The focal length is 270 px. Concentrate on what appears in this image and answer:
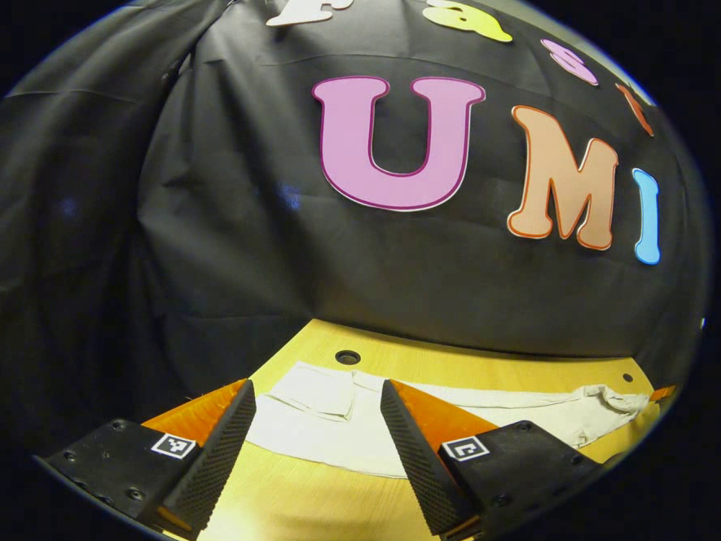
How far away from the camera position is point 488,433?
0.07 m

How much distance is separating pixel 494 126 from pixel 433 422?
18.50 inches

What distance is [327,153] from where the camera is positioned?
0.43m

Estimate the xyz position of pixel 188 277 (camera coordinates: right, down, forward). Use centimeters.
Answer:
(-40.1, 1.9, 51.6)

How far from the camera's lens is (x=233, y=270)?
1.739 feet

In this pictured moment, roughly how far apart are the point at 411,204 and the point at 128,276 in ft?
2.37

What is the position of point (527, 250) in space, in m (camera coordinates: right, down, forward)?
(0.311, -0.041, 0.411)

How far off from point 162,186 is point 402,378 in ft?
2.34

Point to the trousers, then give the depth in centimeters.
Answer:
[373, 425], 33.2 centimeters

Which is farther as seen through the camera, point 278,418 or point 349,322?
point 349,322

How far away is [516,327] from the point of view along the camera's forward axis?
0.47 meters

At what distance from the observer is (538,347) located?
0.48 m

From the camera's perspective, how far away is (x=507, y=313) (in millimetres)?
469

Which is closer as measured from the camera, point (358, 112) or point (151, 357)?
point (358, 112)

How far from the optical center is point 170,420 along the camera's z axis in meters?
0.07

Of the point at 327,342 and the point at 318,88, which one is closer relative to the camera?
the point at 318,88

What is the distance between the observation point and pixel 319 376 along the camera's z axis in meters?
0.43

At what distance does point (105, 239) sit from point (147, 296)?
21.4cm
